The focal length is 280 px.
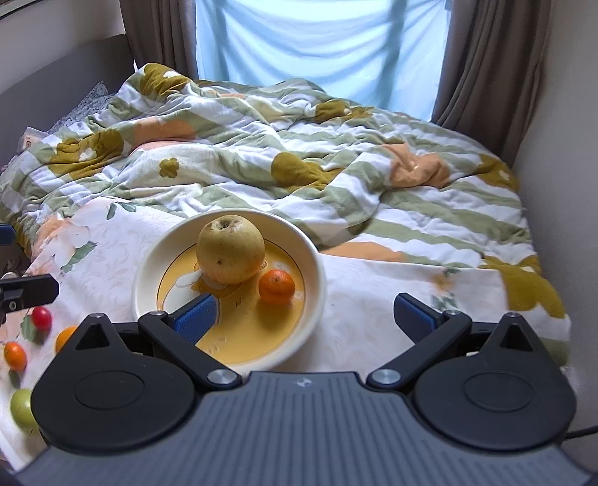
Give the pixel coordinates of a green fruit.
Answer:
[21, 407]

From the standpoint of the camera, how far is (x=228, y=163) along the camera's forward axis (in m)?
0.683

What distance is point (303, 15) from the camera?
1.020 metres

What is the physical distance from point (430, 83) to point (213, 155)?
1064mm

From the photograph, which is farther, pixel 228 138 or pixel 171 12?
pixel 171 12

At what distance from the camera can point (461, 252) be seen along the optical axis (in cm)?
48.9

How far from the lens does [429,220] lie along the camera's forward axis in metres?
0.631

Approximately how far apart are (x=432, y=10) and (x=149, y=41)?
4.570 feet

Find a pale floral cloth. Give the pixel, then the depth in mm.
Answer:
[365, 283], 293 mm

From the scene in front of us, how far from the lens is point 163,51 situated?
1.086m

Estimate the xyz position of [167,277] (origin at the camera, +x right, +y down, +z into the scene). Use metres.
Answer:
(-0.146, 0.050, 0.273)

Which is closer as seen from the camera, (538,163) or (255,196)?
(255,196)

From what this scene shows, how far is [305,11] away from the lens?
1001mm

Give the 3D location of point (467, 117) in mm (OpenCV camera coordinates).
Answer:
(720, -495, 987)

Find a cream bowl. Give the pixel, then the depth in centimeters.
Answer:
(321, 269), 26.0 centimeters

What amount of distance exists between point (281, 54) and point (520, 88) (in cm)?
112.5

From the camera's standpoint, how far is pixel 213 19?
1.096m

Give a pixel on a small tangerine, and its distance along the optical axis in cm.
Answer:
(276,286), 24.9 cm

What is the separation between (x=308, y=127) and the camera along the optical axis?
0.907 meters

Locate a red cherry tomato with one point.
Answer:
[42, 317]

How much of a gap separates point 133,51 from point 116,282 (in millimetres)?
1537

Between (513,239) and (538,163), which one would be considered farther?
(538,163)

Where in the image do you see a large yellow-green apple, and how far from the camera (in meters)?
[230, 249], 0.244 meters
